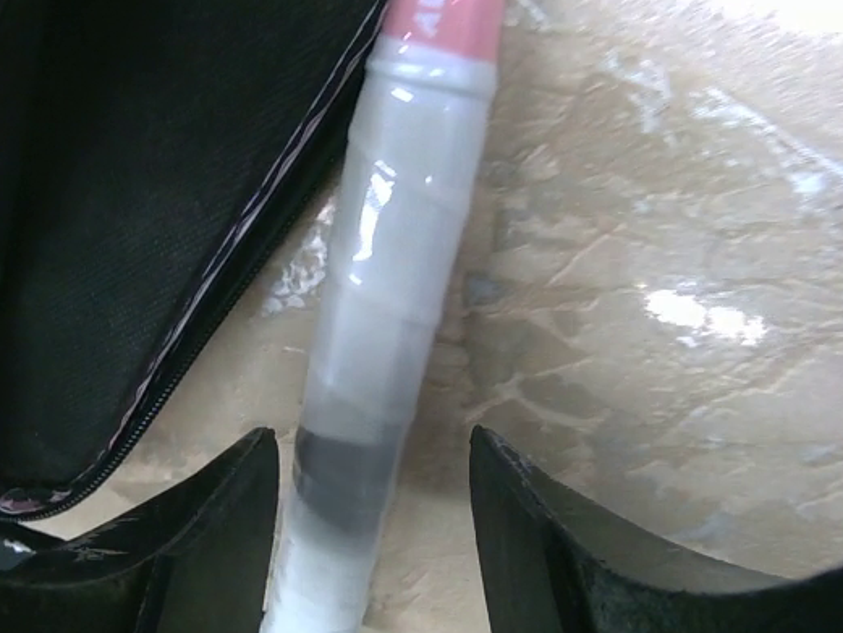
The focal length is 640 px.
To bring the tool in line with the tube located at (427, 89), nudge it right.
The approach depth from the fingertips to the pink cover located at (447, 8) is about 0.03 m.
